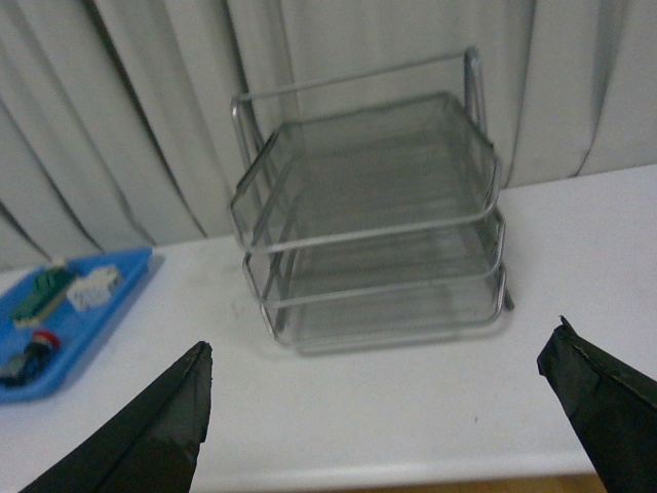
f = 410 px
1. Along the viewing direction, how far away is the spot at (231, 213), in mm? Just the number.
395
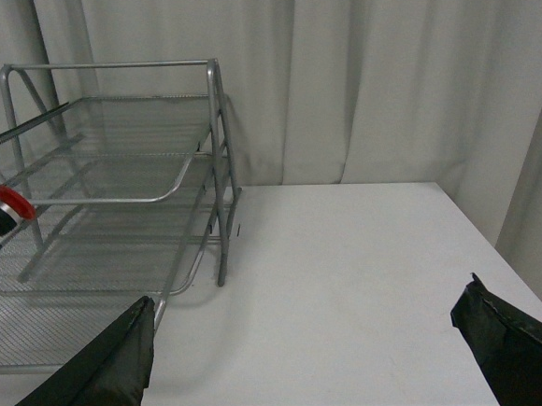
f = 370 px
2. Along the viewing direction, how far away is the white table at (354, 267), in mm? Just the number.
515
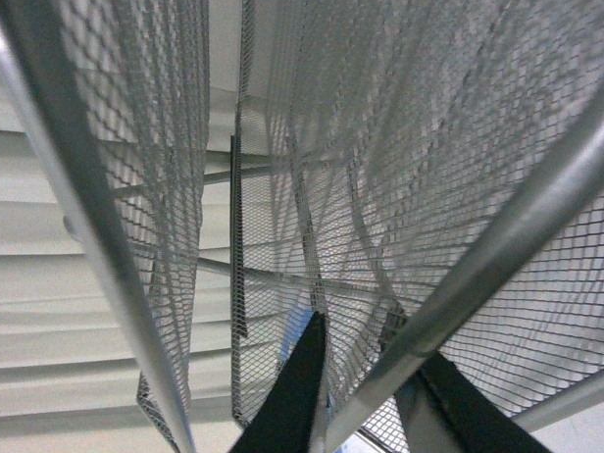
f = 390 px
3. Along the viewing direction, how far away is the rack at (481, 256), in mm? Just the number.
74
